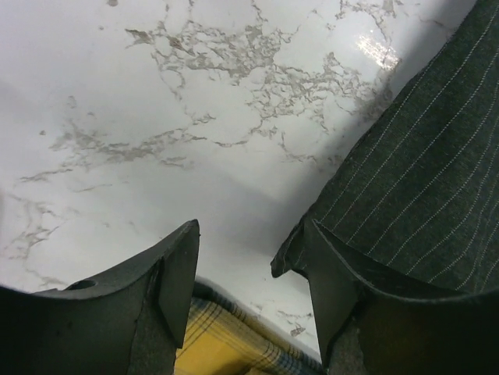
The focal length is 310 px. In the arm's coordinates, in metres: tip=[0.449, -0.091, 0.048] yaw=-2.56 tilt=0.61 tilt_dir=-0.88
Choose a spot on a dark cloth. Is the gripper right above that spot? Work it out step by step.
Dark cloth: at (411, 199)
Going straight down, the gripper lands at: (255, 206)
Error right in the image ~ 0.083 m
Error up in the image ~ 0.009 m
Image right, in the arm's axes = (cos(yaw), sin(yaw)) = (cos(-2.56), sin(-2.56)) = (-0.836, -0.549)
Image up, in the arm's axes = (-sin(yaw), cos(yaw)) = (0.549, -0.836)
Move = error right * image right + error up * image up = 0.083 * (-0.836, -0.549) + 0.009 * (0.549, -0.836) = (-0.064, -0.053) m
New position = tip + move = (0.449, -0.091) + (-0.064, -0.053) = (0.385, -0.144) m
Length of the move = sqrt((-0.064)**2 + (-0.053)**2) = 0.083 m
Lined up (within 0.02 m)? 0.083 >= 0.02, so no
